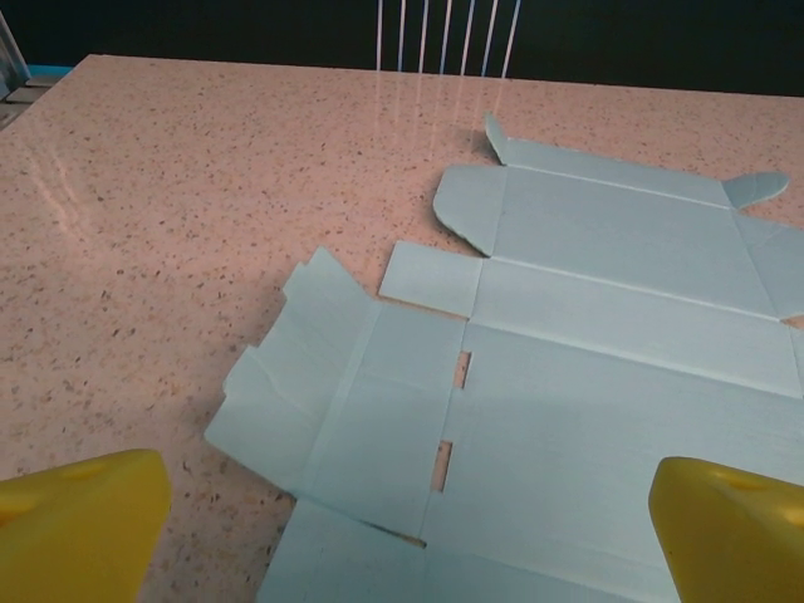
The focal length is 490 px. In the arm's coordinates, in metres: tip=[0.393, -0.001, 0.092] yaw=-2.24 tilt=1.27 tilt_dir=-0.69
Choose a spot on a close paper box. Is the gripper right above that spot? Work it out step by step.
Close paper box: at (621, 310)
Spot straight below the gripper: (388, 596)
Offset right in the picture: about 0.110 m
Offset up in the picture: about 0.127 m
Picture right, in the arm's axes = (cos(yaw), sin(yaw)) = (cos(-2.24), sin(-2.24)) = (-0.620, -0.784)
Picture up, in the arm's axes = (-sin(yaw), cos(yaw)) = (0.784, -0.620)
Move = offset right * picture right + offset up * picture up = 0.110 * (-0.620, -0.784) + 0.127 * (0.784, -0.620) = (0.031, -0.165) m
New position = tip + move = (0.393, -0.001) + (0.031, -0.165) = (0.424, -0.166) m
Distance to move = sqrt(0.031^2 + (-0.165)^2) = 0.168 m
Lined up (within 0.02 m)? 0.168 >= 0.02, so no
